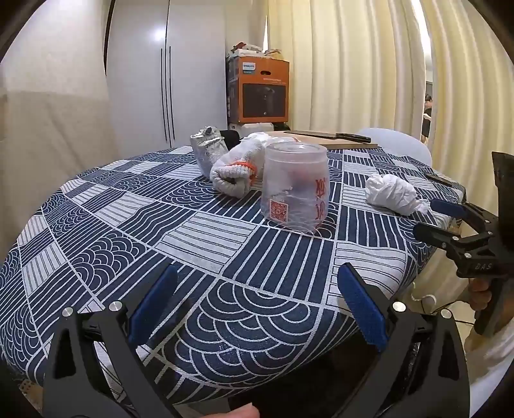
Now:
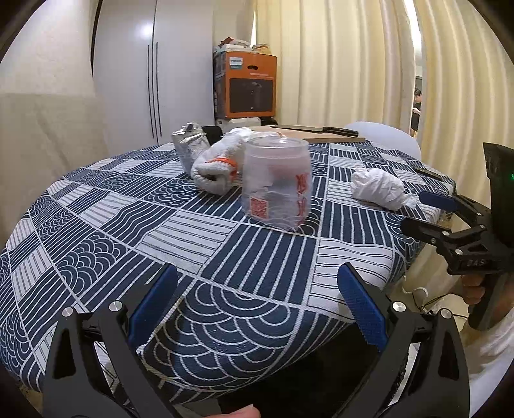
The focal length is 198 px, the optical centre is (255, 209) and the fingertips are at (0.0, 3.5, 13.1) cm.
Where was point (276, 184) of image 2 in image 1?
[295, 188]
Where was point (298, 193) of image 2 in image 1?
[317, 197]
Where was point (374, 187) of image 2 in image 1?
[388, 193]
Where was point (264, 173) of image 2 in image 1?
[284, 177]
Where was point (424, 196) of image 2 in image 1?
[435, 204]
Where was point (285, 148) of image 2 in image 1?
[305, 153]
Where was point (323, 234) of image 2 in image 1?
[339, 237]
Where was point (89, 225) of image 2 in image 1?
[106, 223]
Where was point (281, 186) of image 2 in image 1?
[299, 191]
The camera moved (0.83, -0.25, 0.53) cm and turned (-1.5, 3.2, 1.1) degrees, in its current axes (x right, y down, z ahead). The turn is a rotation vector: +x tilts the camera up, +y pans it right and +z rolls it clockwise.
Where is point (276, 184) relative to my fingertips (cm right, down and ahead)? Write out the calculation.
Same point in image 1: (295, 188)
Lens distortion: small
With the camera's turn undone = (295, 188) rotated by (1.5, -3.2, -1.1) degrees = (283, 182)
Parallax in x = 283 - 276 = 7 px, too small to triangulate
Estimated depth ≈ 16.0 cm
Right of the camera = (x - centre x) * depth / focal length = (276 - 255) * 16.0 / 198 = 1.7 cm
Down from the camera = (y - centre y) * depth / focal length = (184 - 209) * 16.0 / 198 = -2.0 cm
From the fingertips = (right, down, depth) - fingertips = (1.7, -2.0, 16.0) - (0.0, 3.5, 13.1) = (1.7, -5.5, 2.9) cm
Between the fingers? no
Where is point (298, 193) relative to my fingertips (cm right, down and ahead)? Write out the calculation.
Same point in image 1: (317, 197)
Lens distortion: small
With the camera's turn undone = (317, 197) rotated by (1.5, -3.2, -1.1) degrees = (305, 191)
Parallax in x = 305 - 298 = 7 px, too small to triangulate
Estimated depth ≈ 16.3 cm
Right of the camera = (x - centre x) * depth / focal length = (298 - 255) * 16.3 / 198 = 3.5 cm
Down from the camera = (y - centre y) * depth / focal length = (193 - 209) * 16.3 / 198 = -1.3 cm
From the fingertips = (right, down, depth) - fingertips = (3.5, -1.3, 16.3) - (0.0, 3.5, 13.1) = (3.5, -4.8, 3.2) cm
Between the fingers? no
